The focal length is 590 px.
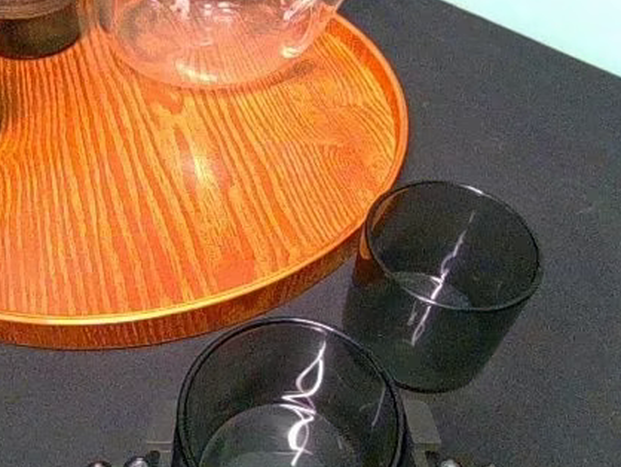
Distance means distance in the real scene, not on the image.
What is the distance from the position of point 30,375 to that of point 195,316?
0.230ft

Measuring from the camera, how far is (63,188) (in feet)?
0.966

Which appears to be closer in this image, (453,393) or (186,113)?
(453,393)

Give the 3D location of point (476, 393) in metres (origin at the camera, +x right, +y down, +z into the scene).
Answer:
(0.067, 0.065, 0.241)

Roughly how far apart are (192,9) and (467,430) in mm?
257

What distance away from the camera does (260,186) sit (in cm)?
30.8

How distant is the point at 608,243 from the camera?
0.308m

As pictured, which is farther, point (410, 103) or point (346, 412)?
point (410, 103)

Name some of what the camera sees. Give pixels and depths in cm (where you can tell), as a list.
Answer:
- glass (291, 400)
- tray (164, 222): 28.4 cm

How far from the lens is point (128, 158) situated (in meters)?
0.315

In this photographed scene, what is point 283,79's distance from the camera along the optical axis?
37.9cm

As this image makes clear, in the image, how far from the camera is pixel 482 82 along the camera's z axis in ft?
1.327

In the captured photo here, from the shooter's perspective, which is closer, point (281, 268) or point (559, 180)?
point (281, 268)

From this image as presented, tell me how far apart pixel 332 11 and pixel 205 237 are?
0.491 ft

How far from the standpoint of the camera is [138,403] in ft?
0.728

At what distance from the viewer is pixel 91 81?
362 millimetres

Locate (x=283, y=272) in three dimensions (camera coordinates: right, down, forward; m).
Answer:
(-0.012, 0.017, 0.247)

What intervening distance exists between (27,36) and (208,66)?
124 mm
